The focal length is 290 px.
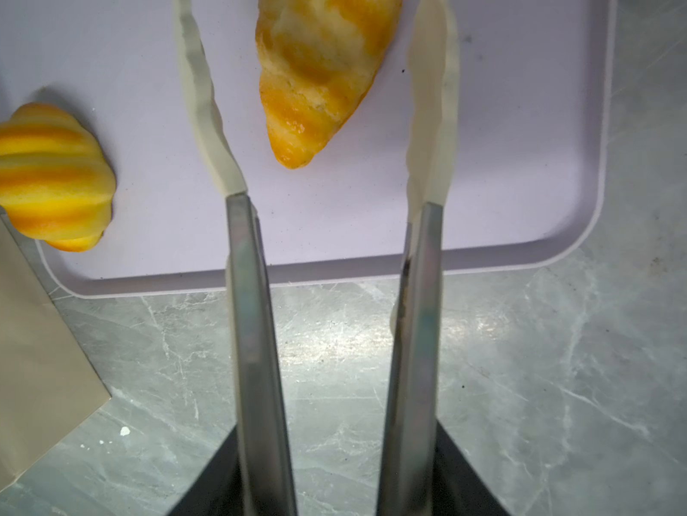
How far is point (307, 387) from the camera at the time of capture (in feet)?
0.751

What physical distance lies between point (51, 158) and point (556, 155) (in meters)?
0.298

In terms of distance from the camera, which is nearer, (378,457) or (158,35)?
(158,35)

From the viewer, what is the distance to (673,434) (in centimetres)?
19.2

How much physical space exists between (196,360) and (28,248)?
0.171 meters

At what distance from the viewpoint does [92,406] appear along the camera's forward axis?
0.829ft

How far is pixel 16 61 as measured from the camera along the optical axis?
0.194m

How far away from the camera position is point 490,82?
155 millimetres

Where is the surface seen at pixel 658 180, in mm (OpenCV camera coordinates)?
(169, -39, 158)

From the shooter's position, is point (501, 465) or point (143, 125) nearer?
point (143, 125)

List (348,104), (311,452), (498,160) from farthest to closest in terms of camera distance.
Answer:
1. (311,452)
2. (498,160)
3. (348,104)

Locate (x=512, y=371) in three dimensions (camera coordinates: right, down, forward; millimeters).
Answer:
(113, 71, 199)

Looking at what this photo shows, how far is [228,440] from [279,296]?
0.142 m

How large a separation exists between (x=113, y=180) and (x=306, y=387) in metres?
0.202

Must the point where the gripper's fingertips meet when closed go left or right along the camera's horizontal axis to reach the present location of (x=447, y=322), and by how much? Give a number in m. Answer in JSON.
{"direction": "right", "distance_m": 0.073}

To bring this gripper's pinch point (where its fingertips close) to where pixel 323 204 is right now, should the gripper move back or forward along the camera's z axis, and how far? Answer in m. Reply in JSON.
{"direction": "forward", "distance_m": 0.091}

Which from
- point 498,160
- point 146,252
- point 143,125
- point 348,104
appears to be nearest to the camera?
point 348,104

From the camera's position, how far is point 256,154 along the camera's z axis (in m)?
0.185

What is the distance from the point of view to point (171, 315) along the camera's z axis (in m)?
0.233

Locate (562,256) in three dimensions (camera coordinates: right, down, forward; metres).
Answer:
(0.119, -0.001, 0.161)

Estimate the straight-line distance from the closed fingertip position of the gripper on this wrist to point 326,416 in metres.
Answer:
0.154

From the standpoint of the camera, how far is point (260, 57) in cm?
13.5

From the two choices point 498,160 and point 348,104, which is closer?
point 348,104

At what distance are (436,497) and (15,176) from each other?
25.7 cm

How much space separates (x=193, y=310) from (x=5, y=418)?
0.140m

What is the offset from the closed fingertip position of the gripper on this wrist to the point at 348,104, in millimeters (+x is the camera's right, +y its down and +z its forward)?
(6, -119, 45)

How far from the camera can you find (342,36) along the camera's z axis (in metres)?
0.127
